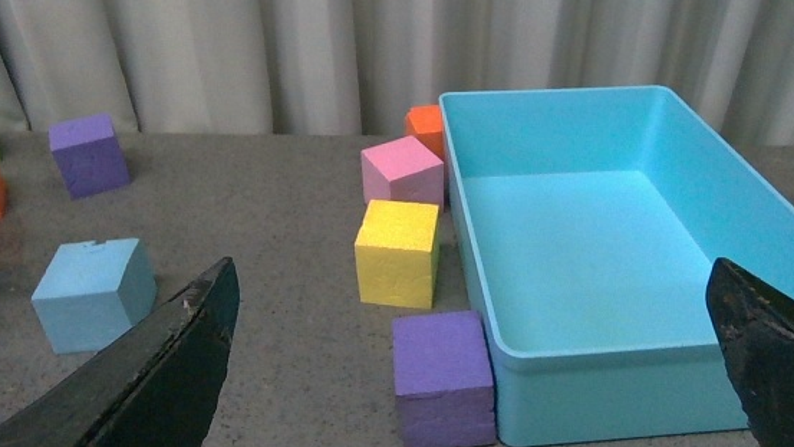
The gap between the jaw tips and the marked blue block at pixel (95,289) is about 39.0 centimeters.
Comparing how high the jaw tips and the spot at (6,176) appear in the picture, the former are lower.
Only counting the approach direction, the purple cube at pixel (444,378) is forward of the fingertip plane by 14.7 centimeters.
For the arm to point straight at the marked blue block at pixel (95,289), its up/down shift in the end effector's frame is 22.0 centimeters down.
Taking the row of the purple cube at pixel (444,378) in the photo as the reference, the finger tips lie above it.
